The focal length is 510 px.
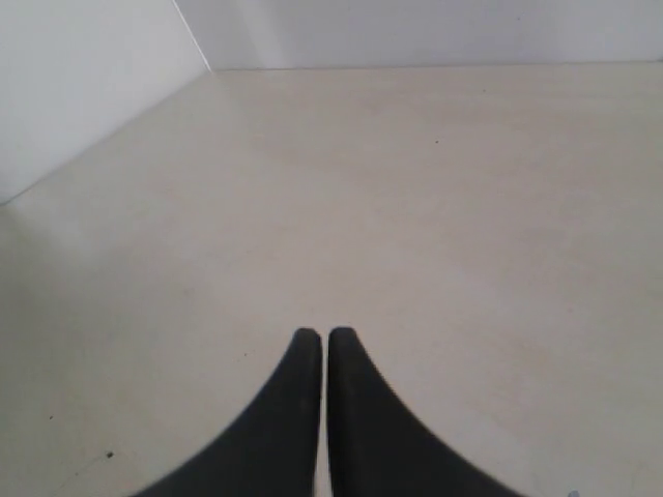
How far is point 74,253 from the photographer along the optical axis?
57.6 centimetres

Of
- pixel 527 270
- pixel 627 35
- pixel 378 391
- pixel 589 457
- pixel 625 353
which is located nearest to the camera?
pixel 378 391

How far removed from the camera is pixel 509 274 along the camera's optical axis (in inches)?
11.98

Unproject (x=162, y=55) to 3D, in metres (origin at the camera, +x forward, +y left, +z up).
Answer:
(0.940, 0.307, 0.314)

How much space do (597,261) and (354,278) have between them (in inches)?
5.86

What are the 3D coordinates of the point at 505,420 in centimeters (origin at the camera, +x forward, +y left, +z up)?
(23.6, -8.0, -8.9)

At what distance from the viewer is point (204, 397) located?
12.65 inches

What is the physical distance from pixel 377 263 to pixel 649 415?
0.183 metres

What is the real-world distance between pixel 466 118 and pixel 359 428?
0.437 meters

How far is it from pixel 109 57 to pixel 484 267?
2.613 feet

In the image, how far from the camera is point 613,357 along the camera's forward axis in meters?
0.240

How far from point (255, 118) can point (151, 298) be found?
34.2 cm

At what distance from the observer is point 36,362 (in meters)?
0.426

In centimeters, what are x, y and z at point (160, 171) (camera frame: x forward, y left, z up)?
(68.1, 22.6, 7.4)

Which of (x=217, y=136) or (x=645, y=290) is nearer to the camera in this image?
(x=645, y=290)

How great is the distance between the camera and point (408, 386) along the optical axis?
0.270 m

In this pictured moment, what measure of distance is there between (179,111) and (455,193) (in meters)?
0.631

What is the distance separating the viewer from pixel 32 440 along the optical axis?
13.81 inches

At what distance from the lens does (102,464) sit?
30.9 centimetres

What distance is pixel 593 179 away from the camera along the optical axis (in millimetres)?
343

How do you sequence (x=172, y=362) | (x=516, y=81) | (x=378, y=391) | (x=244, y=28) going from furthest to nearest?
(x=244, y=28)
(x=516, y=81)
(x=172, y=362)
(x=378, y=391)

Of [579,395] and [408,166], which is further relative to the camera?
[408,166]

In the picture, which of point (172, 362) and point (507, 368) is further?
point (172, 362)
